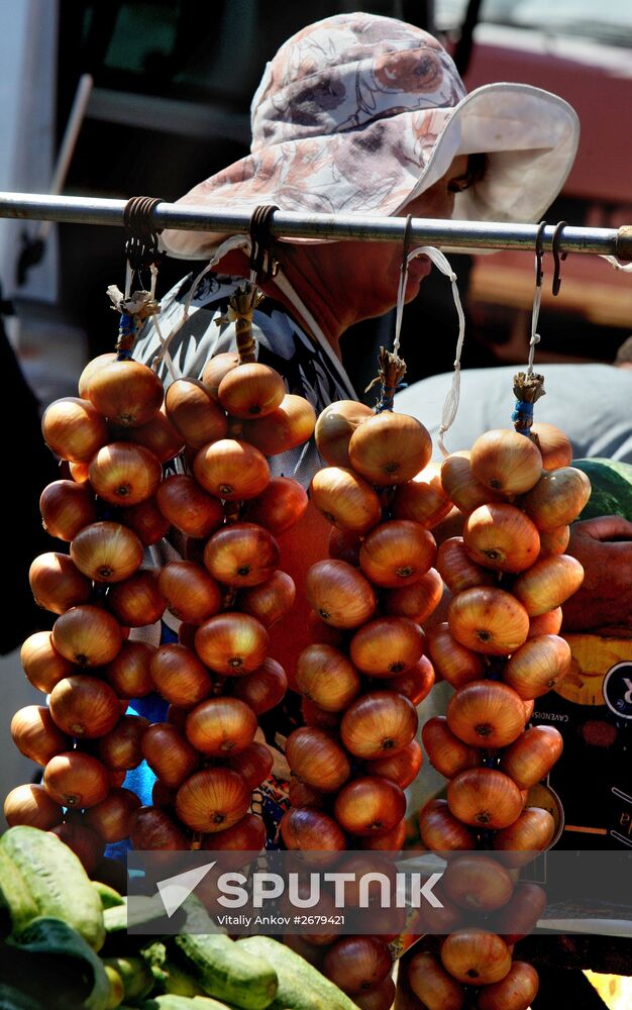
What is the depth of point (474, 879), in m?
1.25
